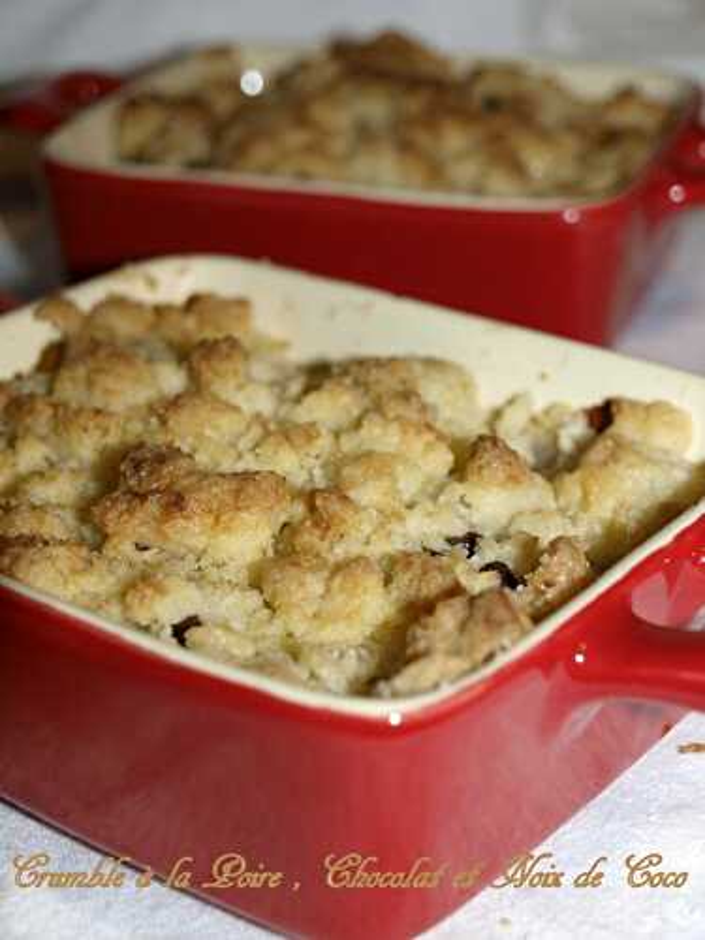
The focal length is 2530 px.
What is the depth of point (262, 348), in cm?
49.8
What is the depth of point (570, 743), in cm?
40.8
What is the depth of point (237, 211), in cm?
54.1
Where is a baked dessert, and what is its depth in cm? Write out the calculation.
Location: (399, 123)
Opposite edges: (121, 115), (662, 134)
Size in pixels = √((662 - 121)² + (134 - 115)²) = 541 px
Actual size ≈ 12.5 cm
Depth = focal length · actual size / size in pixels = 2530 · 12.5 / 541 = 58.5 cm
